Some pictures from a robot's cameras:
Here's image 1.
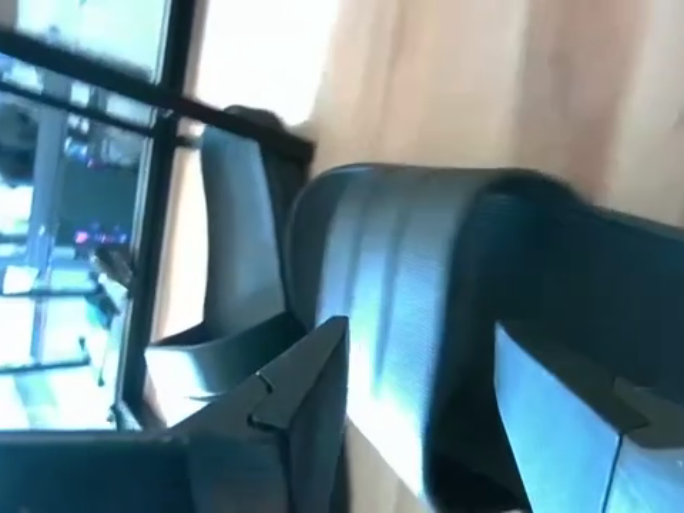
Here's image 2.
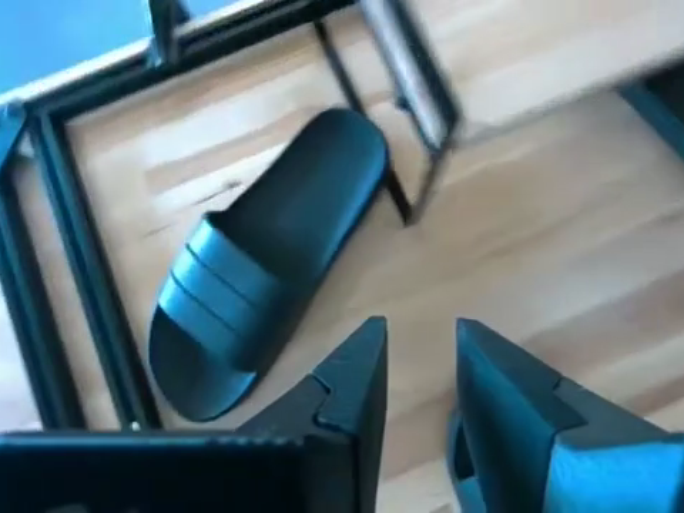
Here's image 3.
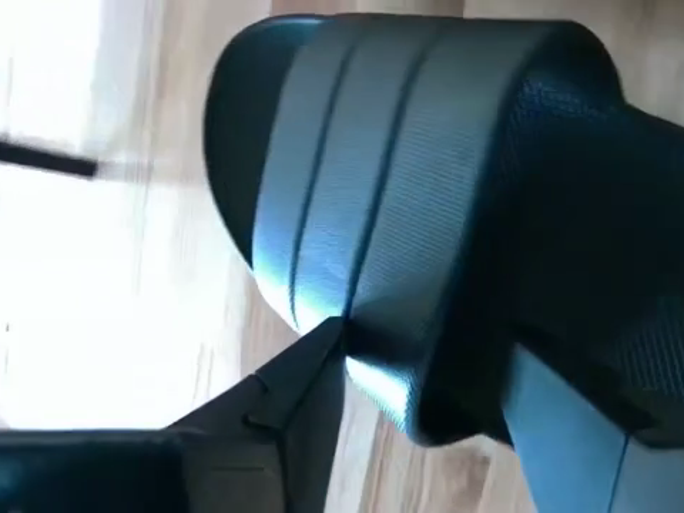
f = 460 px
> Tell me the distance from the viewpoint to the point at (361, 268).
0.100 m
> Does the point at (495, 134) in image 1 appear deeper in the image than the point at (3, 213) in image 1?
nope
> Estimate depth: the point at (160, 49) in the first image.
0.404 m
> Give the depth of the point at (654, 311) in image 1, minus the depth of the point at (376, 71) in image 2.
-0.278 m
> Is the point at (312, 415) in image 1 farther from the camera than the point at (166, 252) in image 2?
nope
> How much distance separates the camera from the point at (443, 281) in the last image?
0.089 m
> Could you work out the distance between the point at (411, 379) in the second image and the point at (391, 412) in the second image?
0.029 m
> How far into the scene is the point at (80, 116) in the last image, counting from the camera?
0.280 m
